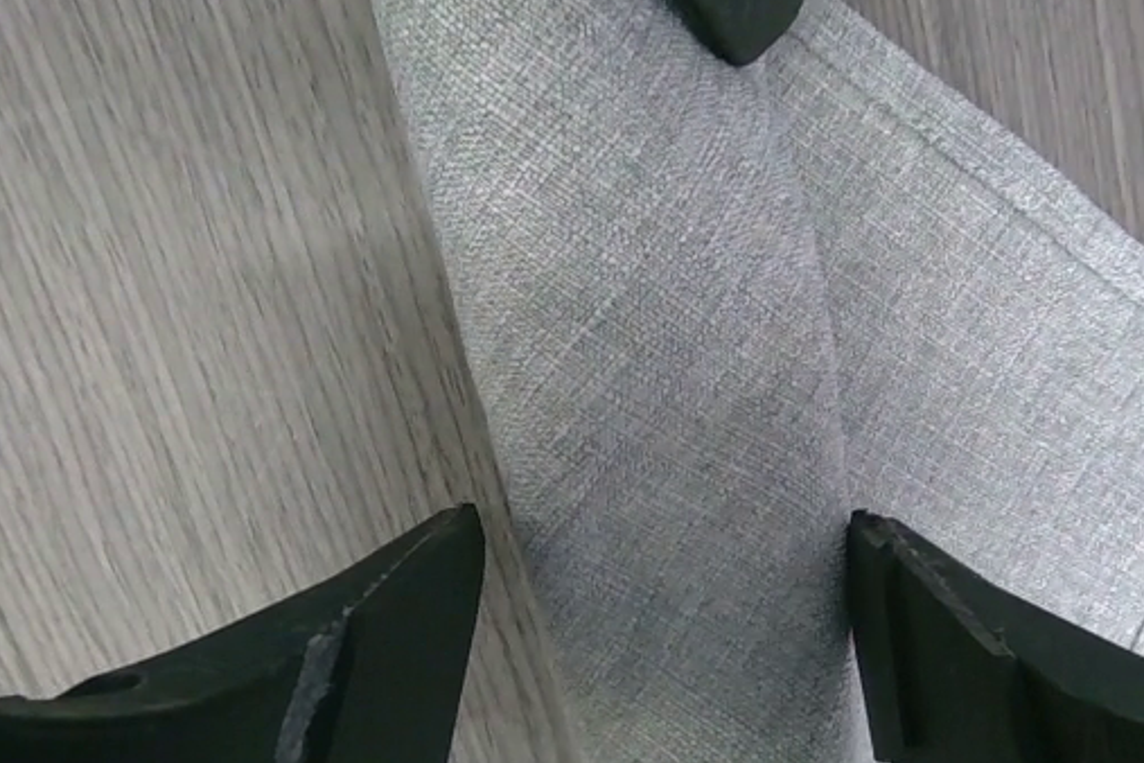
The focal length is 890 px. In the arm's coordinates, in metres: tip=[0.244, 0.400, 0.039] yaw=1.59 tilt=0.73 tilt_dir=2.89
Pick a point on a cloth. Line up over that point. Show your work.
Cloth: pixel (777, 296)
Going straight down, the gripper lands at: (666, 539)
Gap right in the picture: about 0.018 m
Gap up in the picture: about 0.041 m
Picture right, in the arm's axes = (cos(yaw), sin(yaw)) = (cos(1.59), sin(1.59)) = (-0.019, 1.000)
Picture up, in the arm's axes = (-sin(yaw), cos(yaw)) = (-1.000, -0.019)
Move = gap right * picture right + gap up * picture up = 0.018 * (-0.019, 1.000) + 0.041 * (-1.000, -0.019) = (-0.041, 0.017) m
New position = tip + move = (0.244, 0.400) + (-0.041, 0.017) = (0.203, 0.417) m
Distance to move = sqrt((-0.041)^2 + 0.017^2) = 0.044 m
Lined up before moving (within 0.02 m)? 0.044 >= 0.02, so no
